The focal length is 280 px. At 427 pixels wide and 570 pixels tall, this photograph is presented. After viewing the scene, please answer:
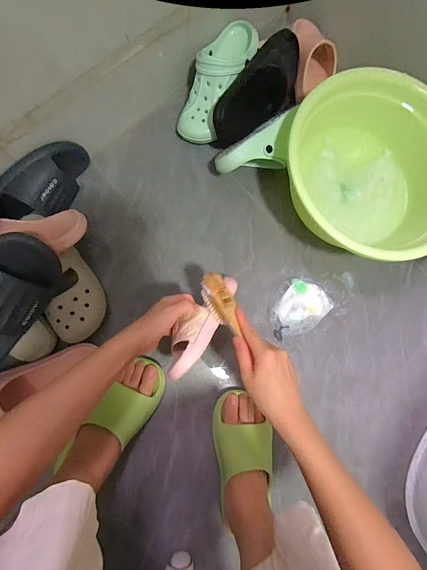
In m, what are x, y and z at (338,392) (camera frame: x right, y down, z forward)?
(0.267, 0.229, 0.592)

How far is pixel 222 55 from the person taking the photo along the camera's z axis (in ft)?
1.88

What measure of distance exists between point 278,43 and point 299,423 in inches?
26.56

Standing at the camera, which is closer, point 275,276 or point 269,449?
point 269,449

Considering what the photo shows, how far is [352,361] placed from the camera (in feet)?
1.98

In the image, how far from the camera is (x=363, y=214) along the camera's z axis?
630mm

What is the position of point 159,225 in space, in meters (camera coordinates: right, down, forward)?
(-0.113, -0.125, 0.585)

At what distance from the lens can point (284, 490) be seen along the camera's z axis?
1.795ft

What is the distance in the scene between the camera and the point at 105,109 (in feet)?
1.66

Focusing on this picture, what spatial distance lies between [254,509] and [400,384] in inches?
15.98

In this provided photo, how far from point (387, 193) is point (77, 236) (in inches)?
26.25

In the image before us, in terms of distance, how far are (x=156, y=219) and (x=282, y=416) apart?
17.17 inches

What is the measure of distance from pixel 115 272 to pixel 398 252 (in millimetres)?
544

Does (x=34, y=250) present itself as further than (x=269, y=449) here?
No

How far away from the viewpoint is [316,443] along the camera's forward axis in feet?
1.10

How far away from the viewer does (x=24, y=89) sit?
38.1 cm

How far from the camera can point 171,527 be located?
1.711 ft

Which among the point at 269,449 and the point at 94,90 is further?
the point at 269,449

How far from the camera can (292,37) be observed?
56.4 centimetres

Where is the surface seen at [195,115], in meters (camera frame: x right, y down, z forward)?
(-0.038, -0.347, 0.568)

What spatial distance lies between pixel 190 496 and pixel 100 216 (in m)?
0.58

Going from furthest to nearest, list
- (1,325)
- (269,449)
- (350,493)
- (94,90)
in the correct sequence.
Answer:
(269,449), (94,90), (1,325), (350,493)

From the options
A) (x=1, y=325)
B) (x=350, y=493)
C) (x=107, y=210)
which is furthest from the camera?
(x=107, y=210)
